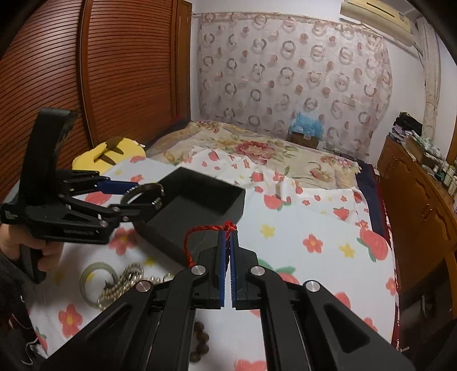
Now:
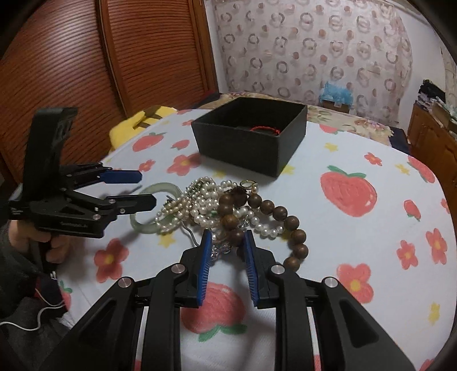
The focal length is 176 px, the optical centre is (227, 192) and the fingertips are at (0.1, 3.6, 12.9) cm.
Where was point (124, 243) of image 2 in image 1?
[78, 311]
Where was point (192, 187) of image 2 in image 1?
[123, 277]
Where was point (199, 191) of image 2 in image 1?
[129, 283]
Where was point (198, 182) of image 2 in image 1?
[129, 273]
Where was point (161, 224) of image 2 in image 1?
[103, 305]
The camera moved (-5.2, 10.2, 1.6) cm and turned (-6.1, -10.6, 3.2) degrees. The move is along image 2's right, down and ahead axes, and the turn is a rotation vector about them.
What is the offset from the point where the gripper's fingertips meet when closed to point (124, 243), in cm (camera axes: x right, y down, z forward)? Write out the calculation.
Same point in image 1: (78, 311)
Lens distortion: too large to triangulate
Depth by eye ≈ 16.8 cm
Right of the camera ≈ -11.6 cm
Down from the camera ≈ 5.7 cm
Offset = (right, down, depth) − fingertips = (-11.6, 5.7, 16.8) − (0.1, 3.6, 12.9) = (-11.7, 2.1, 3.9) cm
Would closing now pinch that exact spot? no
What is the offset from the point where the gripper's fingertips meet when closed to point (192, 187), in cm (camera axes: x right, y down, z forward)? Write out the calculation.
Same point in image 1: (123, 277)
Lens distortion: too large to triangulate
Depth by eye ≈ 19.4 cm
Right of the camera ≈ -4.0 cm
Down from the camera ≈ -0.6 cm
Offset = (right, down, depth) − fingertips = (-4.0, -0.6, 19.4) − (0.1, 3.6, 12.9) = (-4.1, -4.2, 6.5) cm
Would closing now pinch that exact spot? no
